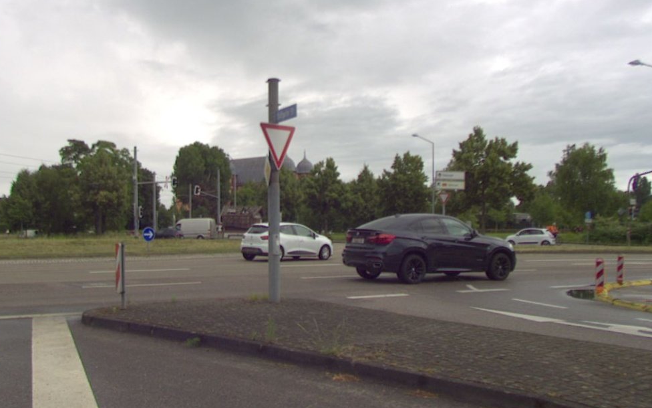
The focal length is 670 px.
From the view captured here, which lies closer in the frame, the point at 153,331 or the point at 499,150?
the point at 153,331

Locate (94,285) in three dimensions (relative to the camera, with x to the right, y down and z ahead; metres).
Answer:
(-5.51, 1.88, 15.23)

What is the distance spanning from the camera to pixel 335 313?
945 centimetres

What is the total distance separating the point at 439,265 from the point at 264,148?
7.80 meters

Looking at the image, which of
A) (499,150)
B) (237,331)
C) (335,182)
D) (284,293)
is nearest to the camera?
(237,331)

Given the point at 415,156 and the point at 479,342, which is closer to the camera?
the point at 479,342

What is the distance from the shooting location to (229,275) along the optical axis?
61.2 ft

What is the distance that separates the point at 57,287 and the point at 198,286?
3.26 meters

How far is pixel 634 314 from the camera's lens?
1151 centimetres

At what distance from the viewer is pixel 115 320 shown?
28.6ft

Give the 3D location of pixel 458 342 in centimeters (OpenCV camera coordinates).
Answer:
(133, 138, 706)

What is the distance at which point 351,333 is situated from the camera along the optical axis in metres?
7.70

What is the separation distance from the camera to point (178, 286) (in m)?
15.3

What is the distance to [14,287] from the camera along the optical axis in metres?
14.8

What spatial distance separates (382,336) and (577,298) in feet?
24.7

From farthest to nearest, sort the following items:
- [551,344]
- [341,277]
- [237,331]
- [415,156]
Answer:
[415,156] → [341,277] → [237,331] → [551,344]

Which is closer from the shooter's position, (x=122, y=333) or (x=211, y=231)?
(x=122, y=333)

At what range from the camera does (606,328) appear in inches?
363

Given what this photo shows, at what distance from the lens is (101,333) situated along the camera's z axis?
8501 mm

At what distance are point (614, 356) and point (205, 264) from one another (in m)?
18.6

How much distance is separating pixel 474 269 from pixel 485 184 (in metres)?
45.2

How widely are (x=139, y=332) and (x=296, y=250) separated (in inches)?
669

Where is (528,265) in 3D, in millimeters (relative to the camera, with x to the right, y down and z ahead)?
(7216, 2201, 25553)
